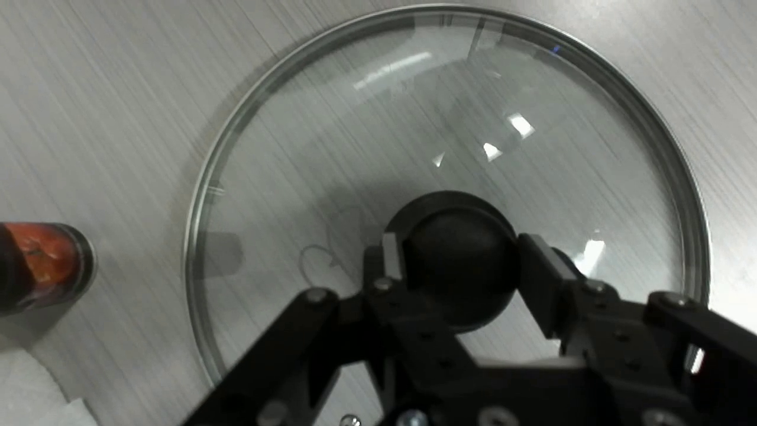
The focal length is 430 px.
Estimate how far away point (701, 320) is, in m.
0.111
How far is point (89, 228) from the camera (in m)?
0.220
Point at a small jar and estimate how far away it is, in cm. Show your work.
Pixel: (45, 266)
Edge pixels: (47, 222), (47, 306)
Size in the image = 306 − 222 = 84 px
Physical size ≈ 3.8 cm
Distance = focal length × physical size ÷ size in the image = 430 × 3.8 ÷ 84 = 19.5 cm
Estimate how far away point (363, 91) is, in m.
0.222
